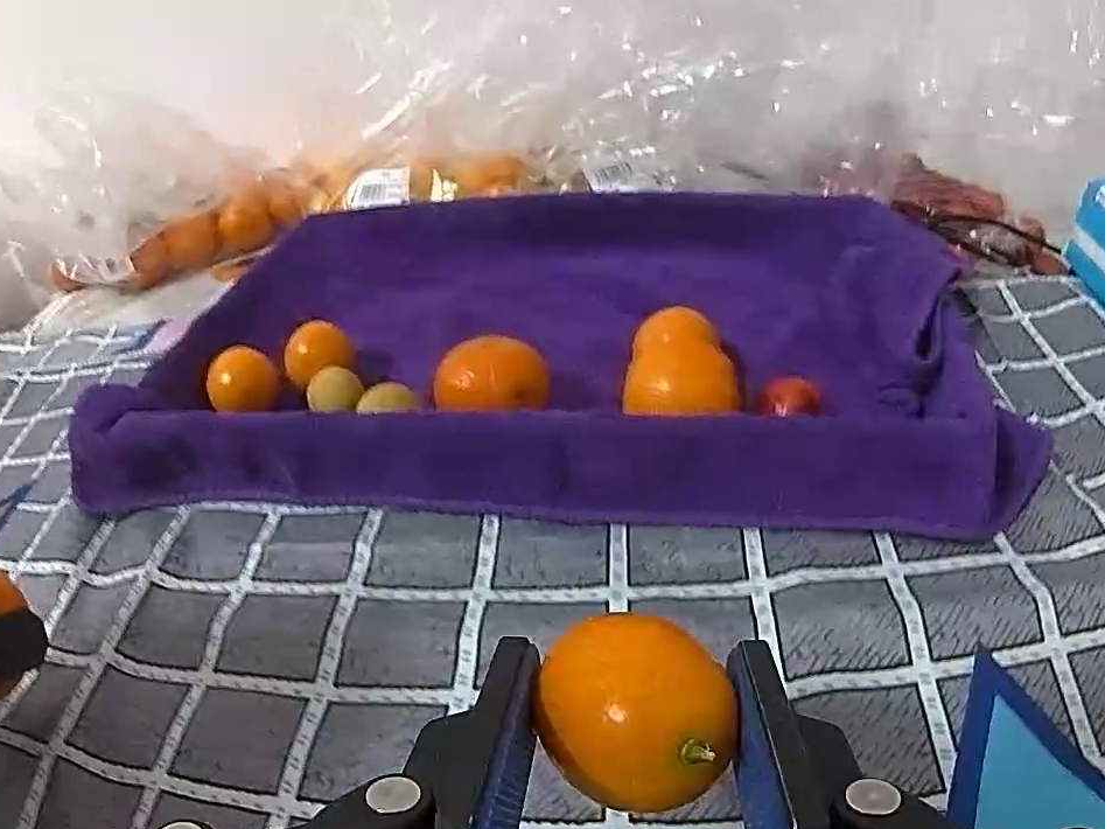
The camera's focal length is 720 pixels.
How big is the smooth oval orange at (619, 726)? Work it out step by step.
Real size ≈ 2.8 cm
Edge pixels: (567, 779), (701, 645)
Apparent size = √((701 − 567)² + (779 − 645)²) = 190 px
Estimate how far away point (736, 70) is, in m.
0.34
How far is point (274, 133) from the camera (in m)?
0.49
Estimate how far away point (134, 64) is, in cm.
43.3
